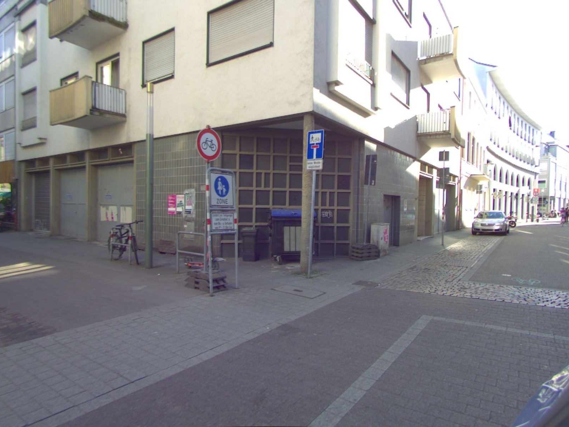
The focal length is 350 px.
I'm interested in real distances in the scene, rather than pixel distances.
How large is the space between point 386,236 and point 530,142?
61237 millimetres

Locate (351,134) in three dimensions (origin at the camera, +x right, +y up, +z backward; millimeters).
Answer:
(2026, 2283, -10704)

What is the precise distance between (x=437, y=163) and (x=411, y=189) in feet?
14.5

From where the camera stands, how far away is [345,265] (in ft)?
30.4

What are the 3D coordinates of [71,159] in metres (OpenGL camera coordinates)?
(-9.48, 2.30, -15.35)

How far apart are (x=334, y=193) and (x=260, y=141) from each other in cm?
267

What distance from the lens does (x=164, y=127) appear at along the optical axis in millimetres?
11130

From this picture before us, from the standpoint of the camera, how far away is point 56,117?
12470 millimetres

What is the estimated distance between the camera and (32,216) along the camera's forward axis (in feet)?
61.3

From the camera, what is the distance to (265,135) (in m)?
10.4

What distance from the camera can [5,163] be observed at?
19378mm

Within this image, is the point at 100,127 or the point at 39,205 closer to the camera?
the point at 100,127

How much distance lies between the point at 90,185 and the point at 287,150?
9.02 metres

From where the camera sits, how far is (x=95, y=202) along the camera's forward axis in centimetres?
1449

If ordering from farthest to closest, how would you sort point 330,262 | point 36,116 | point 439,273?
point 36,116
point 330,262
point 439,273

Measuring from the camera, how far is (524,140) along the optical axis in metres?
57.1

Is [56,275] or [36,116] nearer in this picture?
[56,275]

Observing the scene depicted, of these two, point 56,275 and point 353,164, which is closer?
point 56,275

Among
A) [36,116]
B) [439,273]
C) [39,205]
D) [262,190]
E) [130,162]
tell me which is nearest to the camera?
[439,273]

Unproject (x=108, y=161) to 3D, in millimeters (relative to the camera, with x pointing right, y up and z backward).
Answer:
(-6827, 1945, -13434)

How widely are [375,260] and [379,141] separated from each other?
13.0 feet

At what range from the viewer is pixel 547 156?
74.3m

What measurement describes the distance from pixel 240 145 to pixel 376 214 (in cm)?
497
